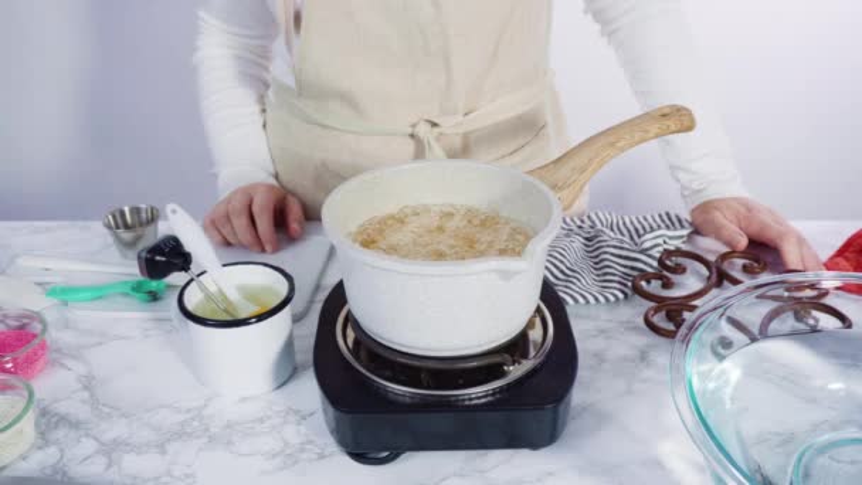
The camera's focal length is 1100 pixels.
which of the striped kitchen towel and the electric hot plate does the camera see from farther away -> The striped kitchen towel
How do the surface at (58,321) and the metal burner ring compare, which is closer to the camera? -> The metal burner ring
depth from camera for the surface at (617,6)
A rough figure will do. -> 1257 millimetres
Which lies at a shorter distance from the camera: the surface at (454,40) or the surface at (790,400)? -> The surface at (790,400)
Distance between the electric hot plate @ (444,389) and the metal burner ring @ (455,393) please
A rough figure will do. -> 11 millimetres
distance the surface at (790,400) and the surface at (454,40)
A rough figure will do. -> 514 millimetres
